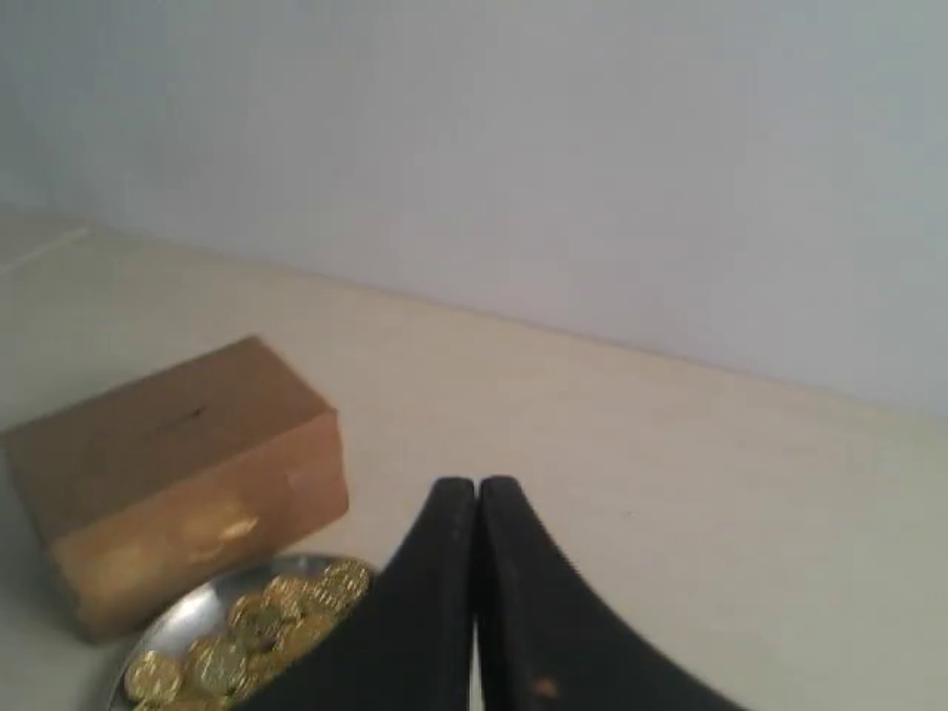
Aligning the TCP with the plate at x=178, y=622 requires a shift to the left.
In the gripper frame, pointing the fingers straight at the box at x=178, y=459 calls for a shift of 7 in left and 7 in down.
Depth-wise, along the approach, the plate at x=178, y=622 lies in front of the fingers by 11 in.
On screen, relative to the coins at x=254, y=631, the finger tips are higher.
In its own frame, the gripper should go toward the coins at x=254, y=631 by 5 in left and 11 in down.
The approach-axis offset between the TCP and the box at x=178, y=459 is 12 in.
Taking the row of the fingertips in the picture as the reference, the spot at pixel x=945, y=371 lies above it.
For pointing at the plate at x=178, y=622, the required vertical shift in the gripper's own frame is down.
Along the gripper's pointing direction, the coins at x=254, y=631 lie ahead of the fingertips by 11 in.
